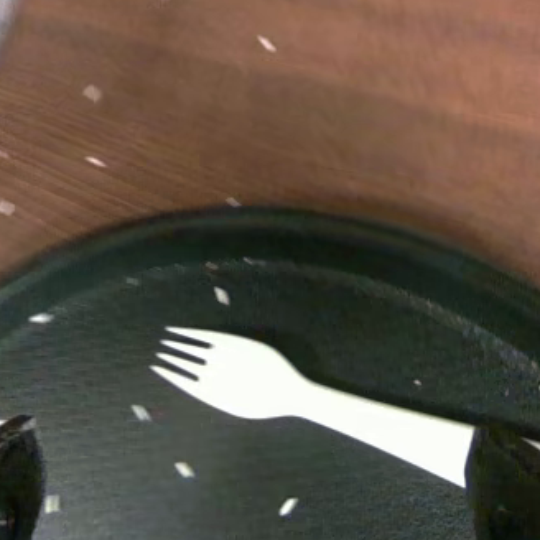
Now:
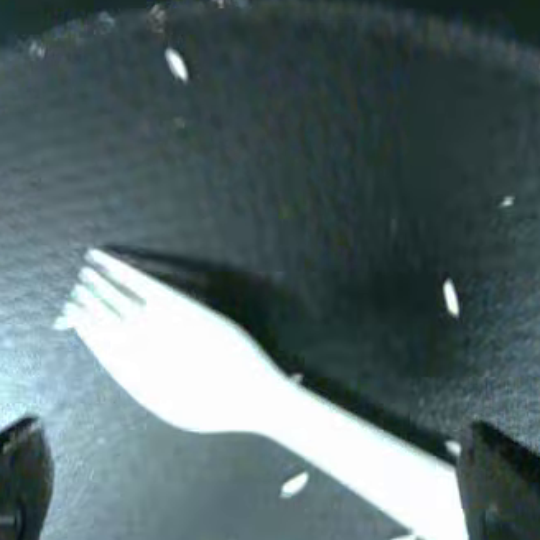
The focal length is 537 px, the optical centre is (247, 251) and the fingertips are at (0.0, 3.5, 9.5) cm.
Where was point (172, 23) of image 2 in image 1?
[218, 271]
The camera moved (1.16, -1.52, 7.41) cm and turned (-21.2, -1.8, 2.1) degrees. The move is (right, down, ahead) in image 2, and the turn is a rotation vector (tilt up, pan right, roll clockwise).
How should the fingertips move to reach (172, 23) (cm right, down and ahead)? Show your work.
Same point in image 1: (218, 271)
Lens distortion: small
With the camera's turn undone = (218, 271) rotated by (21.2, 1.8, -2.1) degrees = (231, 66)
Parallax in x = 231 - 172 = 59 px
Pixels from centre = 231 - 247 = -16 px
Depth = (focal length * move right - pixels from centre * move ahead) / parallax = (537 * 1.16 - (-16) * 7.41) / 59 = (622.92 - (-118.56)) / 59 = 741.48 / 59 = 12.6 cm
Right of the camera = (x - centre x) * depth / focal length = (172 - 247) * 12.6 / 537 = -1.8 cm
Down from the camera = (y - centre y) * depth / focal length = (23 - 251) * 12.6 / 537 = -5.3 cm
From the fingertips = (right, down, depth) - fingertips = (-1.8, -5.3, 12.6) - (0.0, 3.5, 9.5) = (-1.8, -8.8, 3.1) cm
Between the fingers? no
